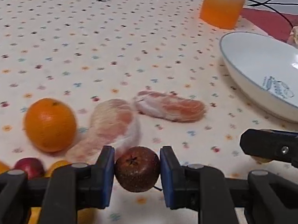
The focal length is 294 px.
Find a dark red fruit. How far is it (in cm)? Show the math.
Pixel: (136, 168)
Edges: (137, 146), (137, 193)
Apparent size = 193 - 146 = 47 px
True size ≈ 2.3 cm
Distance = focal length × true size / apparent size = 294 × 2.3 / 47 = 14.4 cm
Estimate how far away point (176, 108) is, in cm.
27.1
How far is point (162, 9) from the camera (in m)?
0.552
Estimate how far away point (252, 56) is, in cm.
41.6
